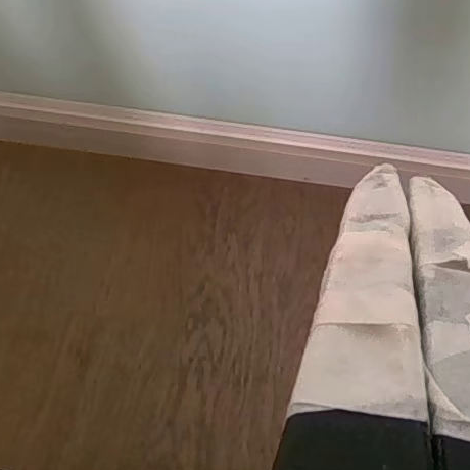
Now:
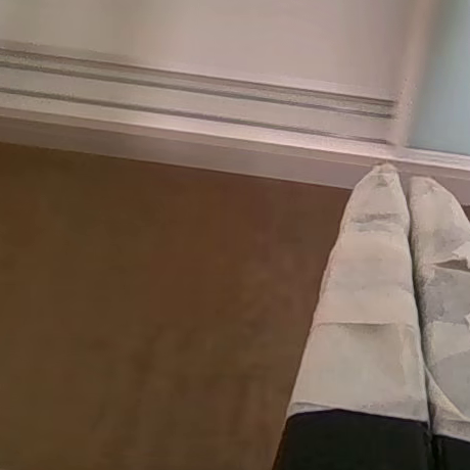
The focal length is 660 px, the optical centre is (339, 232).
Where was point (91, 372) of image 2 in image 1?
[32, 364]
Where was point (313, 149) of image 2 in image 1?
[259, 141]
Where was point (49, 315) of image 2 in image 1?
out of view
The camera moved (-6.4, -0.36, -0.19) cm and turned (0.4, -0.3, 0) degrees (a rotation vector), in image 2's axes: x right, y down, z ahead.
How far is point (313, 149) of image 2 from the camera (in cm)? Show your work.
Same point in image 1: (259, 141)
Lens distortion: small
Without the rotation = (259, 141) rotated by (-0.4, 0.3, 0) degrees = (263, 146)
Shift in x = 263 - 313 = -50 px
Pixels from centre = 263 - 339 = -76 px
Depth = (focal length × move right - pixels from centre × move ahead) / shift = (660 × (-6.4) - (-76) × (-0.19)) / (-50) = (-4224 - 14.44) / (-50) = -4238.44 / (-50) = 84.8 cm
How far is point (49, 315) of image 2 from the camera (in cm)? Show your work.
Same point in image 1: out of view, so can't triangulate
Depth by eye ≈ 78.4 cm
